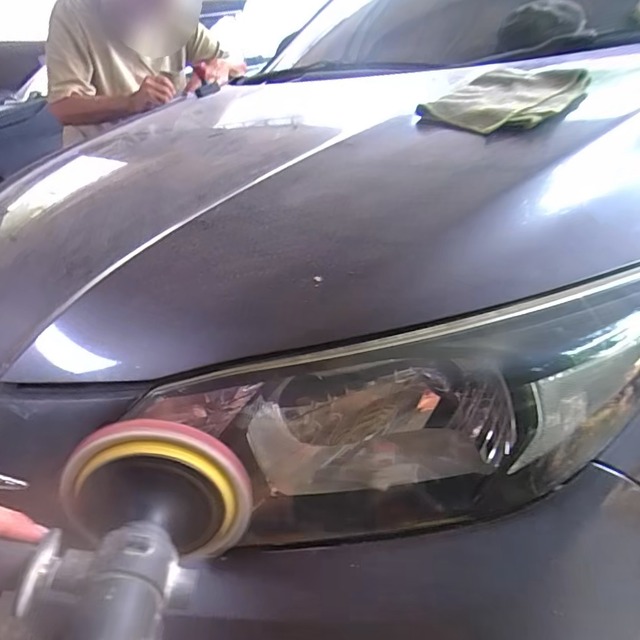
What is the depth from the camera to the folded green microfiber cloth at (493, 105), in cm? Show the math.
Edge pixels: (415, 112), (587, 89)
True size across the line of sight ≈ 20.8 cm
Size in pixels = √((587 - 415)² + (112 - 89)²) = 174 px
Focal length ≈ 460 px
Depth = focal length × true size / size in pixels = 460 × 20.8 / 174 = 55.0 cm
